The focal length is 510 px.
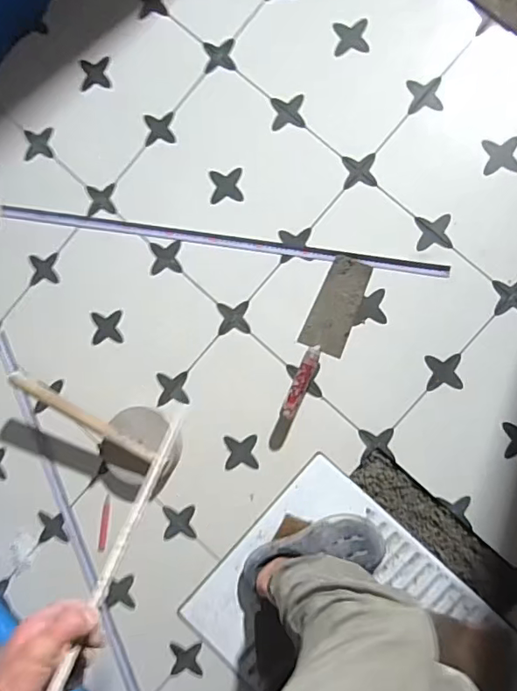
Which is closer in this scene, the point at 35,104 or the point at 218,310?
the point at 218,310

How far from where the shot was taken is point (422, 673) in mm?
519

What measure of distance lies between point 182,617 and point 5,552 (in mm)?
403

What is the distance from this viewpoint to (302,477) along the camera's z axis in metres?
1.027

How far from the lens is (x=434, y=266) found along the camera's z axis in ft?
3.277

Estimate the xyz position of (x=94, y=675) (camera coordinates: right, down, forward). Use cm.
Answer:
(-33.5, 67.9, 105.7)

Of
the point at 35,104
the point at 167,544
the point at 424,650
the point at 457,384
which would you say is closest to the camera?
the point at 424,650

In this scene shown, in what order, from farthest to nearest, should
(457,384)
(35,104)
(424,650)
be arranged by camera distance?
(35,104) > (457,384) > (424,650)

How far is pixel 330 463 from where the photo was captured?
101.9 centimetres

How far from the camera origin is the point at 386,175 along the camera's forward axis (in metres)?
1.045

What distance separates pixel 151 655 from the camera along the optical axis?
1.056 metres

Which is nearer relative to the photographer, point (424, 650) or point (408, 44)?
point (424, 650)

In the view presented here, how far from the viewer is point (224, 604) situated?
1.033 metres

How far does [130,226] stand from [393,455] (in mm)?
730

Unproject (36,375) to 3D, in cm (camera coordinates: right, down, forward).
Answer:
(-47.0, 6.7, 114.8)

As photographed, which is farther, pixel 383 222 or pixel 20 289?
pixel 20 289

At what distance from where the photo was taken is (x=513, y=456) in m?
0.943

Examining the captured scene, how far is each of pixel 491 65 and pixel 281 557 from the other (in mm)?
1053

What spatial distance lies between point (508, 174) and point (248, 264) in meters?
0.547

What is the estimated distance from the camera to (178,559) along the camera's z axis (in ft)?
3.485

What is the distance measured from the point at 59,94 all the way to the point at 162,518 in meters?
0.943

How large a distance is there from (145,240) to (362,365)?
0.529m

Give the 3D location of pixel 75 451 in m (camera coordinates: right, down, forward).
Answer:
(-0.381, 0.226, 1.114)
